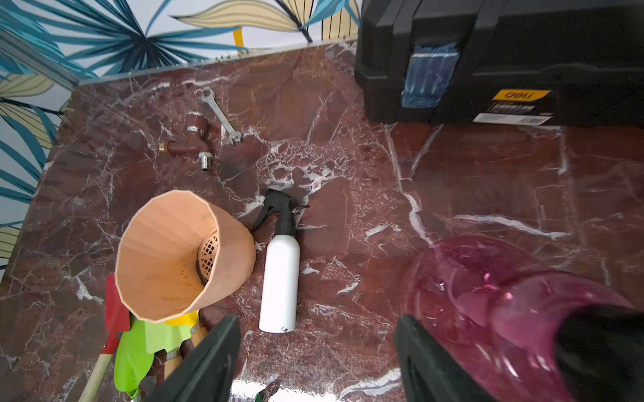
Operator: Is the white spray bottle seen at (280, 268) left or right of the gripper, and by how much?
[A] left by 50 mm
[B] right by 50 mm
Robot: [A]
Operator: Need depth of the white spray bottle seen at (280, 268) from the camera.
[A] 305 mm
[B] 80 mm
[C] 156 mm
[D] 597 mm
Robot: [A]
